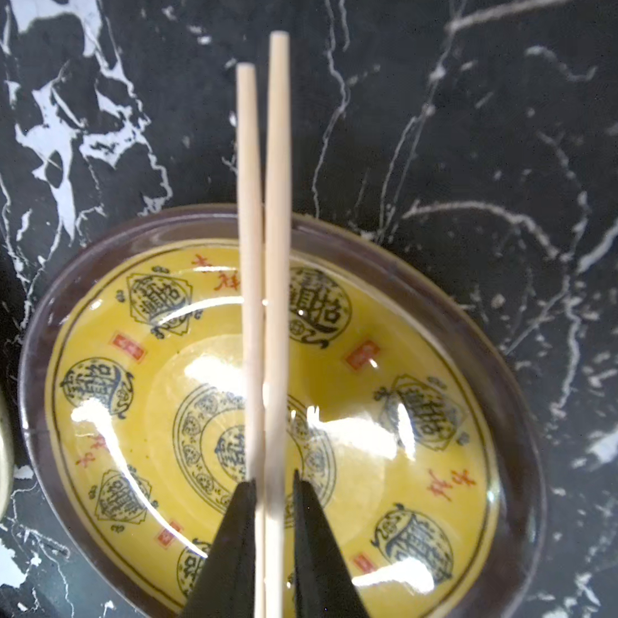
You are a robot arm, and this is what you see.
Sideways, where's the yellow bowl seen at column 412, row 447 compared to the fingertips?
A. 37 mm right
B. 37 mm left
A.
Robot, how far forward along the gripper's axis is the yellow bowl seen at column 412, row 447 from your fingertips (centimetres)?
1.2 cm
